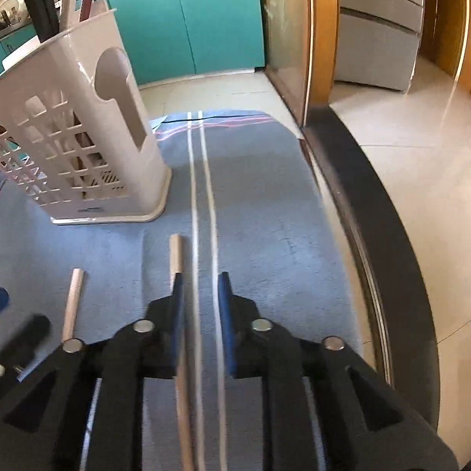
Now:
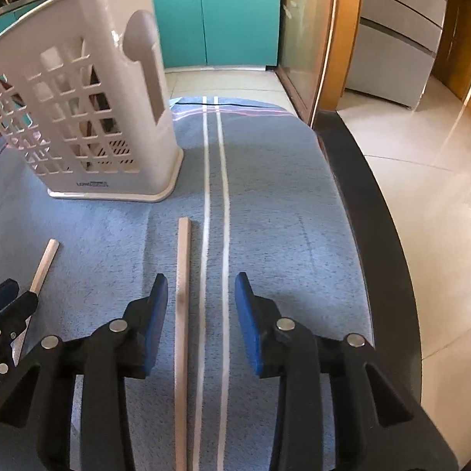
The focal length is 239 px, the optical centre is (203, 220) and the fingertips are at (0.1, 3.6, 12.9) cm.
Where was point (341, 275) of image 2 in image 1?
[324, 275]
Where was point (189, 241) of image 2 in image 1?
[181, 256]
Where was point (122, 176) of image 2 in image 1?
[115, 201]
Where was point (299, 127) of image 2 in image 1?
[281, 133]
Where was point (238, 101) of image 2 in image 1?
[221, 113]
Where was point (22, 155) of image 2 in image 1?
[23, 189]
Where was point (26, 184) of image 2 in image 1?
[30, 214]
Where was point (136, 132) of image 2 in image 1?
[121, 162]
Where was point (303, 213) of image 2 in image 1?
[286, 218]
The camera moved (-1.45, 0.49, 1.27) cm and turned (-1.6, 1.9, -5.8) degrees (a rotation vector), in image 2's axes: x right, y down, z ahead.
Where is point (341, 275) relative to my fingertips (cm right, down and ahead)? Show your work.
Same point in image 1: (324, 275)
Lens distortion: too large to triangulate
Depth by eye: about 12.2 cm
Right of the camera: about 8.2 cm
Down from the camera: about 3.3 cm
From the fingertips = (right, down, depth) - fingertips = (8.2, 3.3, 12.2) - (0.1, 3.6, 12.9) = (8.1, -0.3, -0.7) cm
Between the fingers? no
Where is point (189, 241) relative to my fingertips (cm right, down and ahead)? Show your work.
Same point in image 1: (181, 256)
Lens distortion: small
Corrected for the turn = (181, 256) rotated by (1.6, -1.9, 5.8) degrees = (170, 247)
Parallax in x = 170 - 189 = -19 px
Pixels from centre = 170 - 203 = -33 px
Depth = (focal length * move right - pixels from centre * move ahead) / parallax = (239 * (-1.45) - (-33) * 1.27) / (-19) = (-346.55 - (-41.91)) / (-19) = -304.64 / (-19) = 16.0 cm
Right of the camera = (x - centre x) * depth / focal length = (189 - 203) * 16.0 / 239 = -0.9 cm
Down from the camera = (y - centre y) * depth / focal length = (241 - 220) * 16.0 / 239 = 1.4 cm
From the fingertips = (right, down, depth) - fingertips = (-0.9, 1.4, 16.0) - (0.1, 3.6, 12.9) = (-1.0, -2.2, 3.1) cm
Between the fingers? no
